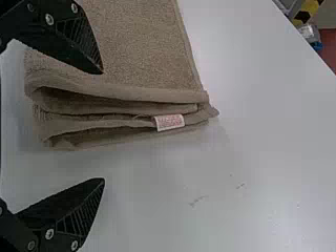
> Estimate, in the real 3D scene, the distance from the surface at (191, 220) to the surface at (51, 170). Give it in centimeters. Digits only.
12.4
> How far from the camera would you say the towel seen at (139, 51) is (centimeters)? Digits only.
27.7
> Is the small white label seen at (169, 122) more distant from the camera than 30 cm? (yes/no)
No
